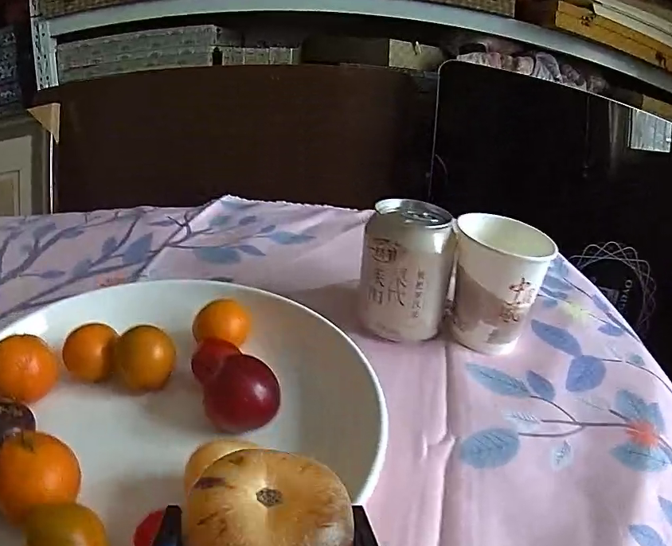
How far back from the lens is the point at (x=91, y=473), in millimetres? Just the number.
210

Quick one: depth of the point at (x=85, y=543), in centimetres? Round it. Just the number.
15

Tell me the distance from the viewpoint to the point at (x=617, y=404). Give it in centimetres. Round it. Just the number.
29

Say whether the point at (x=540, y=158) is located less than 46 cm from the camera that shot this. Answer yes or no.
no

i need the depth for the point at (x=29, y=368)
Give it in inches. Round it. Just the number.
9

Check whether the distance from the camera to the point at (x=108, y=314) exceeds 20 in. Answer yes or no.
no

